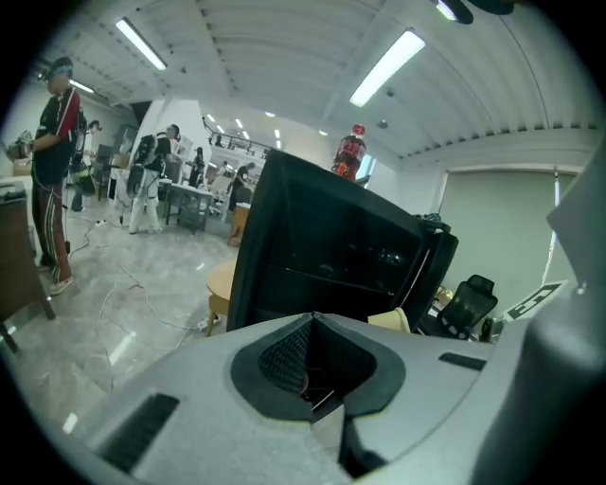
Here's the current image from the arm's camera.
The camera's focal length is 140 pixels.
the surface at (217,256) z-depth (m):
1.787
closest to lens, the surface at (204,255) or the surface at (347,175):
surface at (347,175)
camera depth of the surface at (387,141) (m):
2.164
